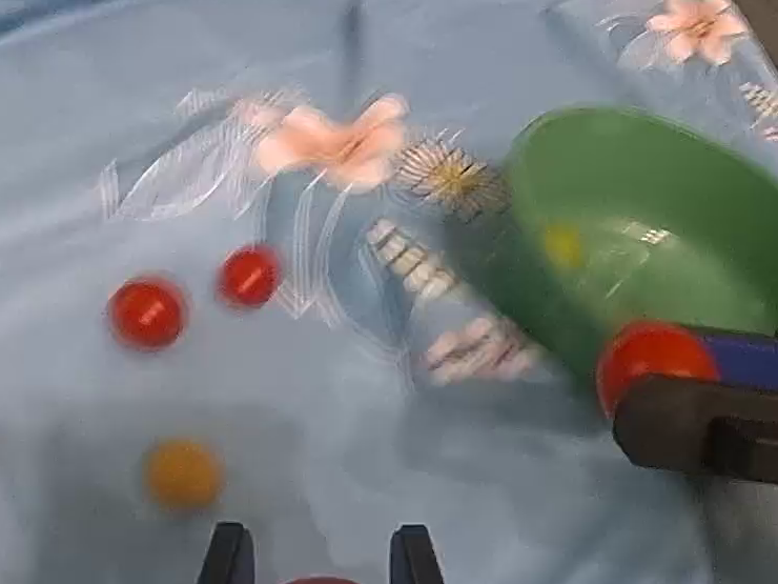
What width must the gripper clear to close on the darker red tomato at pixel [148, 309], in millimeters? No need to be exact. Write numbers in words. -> Thirty-one millimetres.
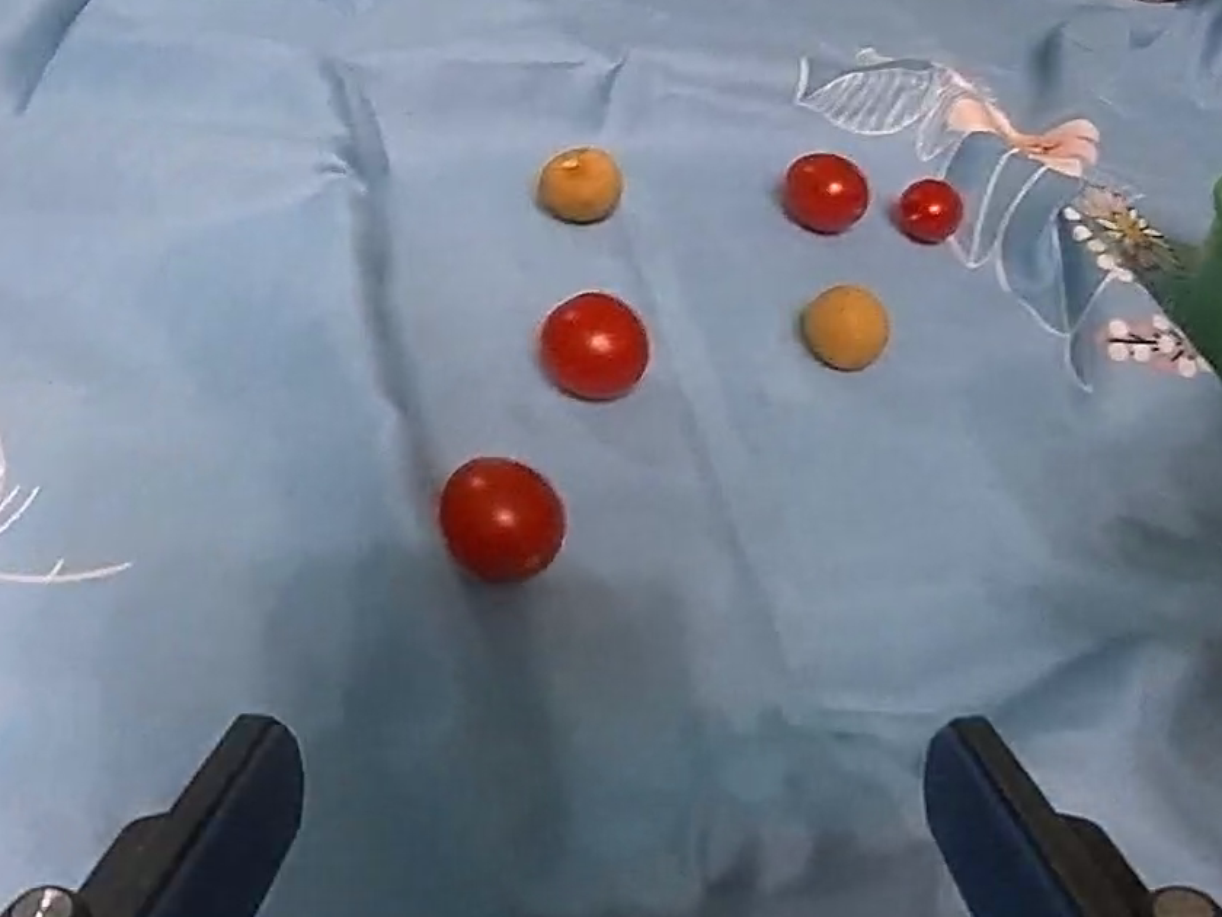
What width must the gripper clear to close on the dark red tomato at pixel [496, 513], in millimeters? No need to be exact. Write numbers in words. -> Twenty-eight millimetres.
